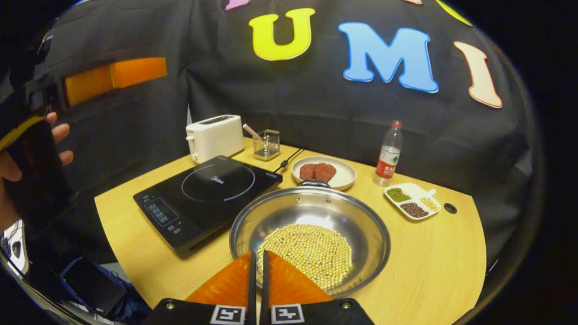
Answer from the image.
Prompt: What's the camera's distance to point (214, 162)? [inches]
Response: 22.2 in

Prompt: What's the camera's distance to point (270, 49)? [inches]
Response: 27.1 in

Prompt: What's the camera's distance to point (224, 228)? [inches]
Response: 14.1 in

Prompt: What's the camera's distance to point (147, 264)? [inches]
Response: 8.9 in

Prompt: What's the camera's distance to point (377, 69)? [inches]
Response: 21.7 in

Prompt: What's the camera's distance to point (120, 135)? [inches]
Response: 31.7 in

